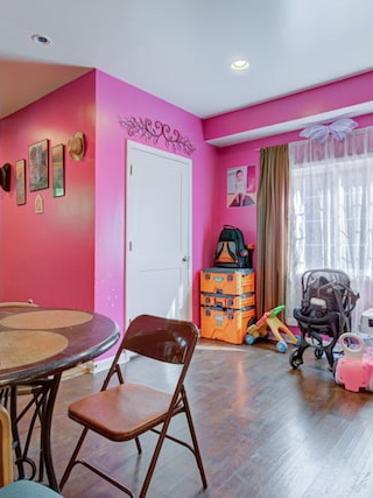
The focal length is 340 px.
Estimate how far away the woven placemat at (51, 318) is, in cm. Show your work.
Edge pixels: (0, 319), (91, 319)
Physical span: about 37.9 cm
Span in pixels = 91 - 0 = 91 px
Distance from the camera = focal length * physical span / span in pixels = 340 * 37.9 / 91 = 141.6 cm
